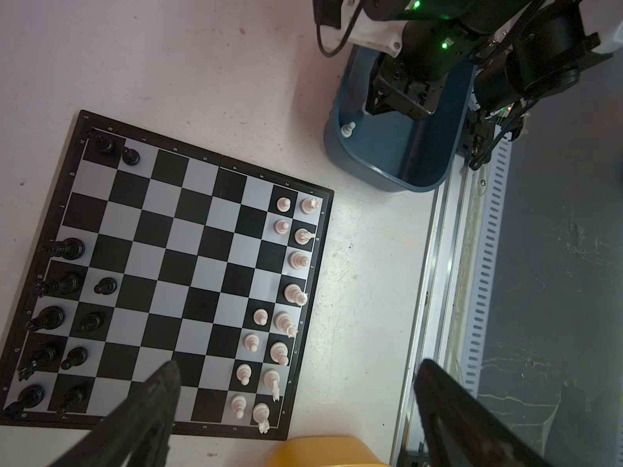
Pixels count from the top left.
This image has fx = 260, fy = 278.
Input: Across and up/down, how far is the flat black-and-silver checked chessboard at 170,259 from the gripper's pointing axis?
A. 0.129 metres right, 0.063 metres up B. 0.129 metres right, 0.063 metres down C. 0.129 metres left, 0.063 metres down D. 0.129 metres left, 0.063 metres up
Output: C
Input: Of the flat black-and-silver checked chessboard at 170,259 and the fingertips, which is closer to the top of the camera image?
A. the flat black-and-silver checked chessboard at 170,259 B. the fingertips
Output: A
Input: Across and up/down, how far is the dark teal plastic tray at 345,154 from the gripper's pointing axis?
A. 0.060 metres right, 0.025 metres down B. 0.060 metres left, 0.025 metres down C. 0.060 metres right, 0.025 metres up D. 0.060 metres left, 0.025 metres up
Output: C
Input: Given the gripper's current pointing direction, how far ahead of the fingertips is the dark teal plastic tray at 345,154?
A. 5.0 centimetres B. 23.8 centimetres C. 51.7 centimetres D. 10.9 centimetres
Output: B
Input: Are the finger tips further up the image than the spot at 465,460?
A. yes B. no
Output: A
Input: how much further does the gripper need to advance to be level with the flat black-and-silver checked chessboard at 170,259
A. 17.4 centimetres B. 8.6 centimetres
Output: A
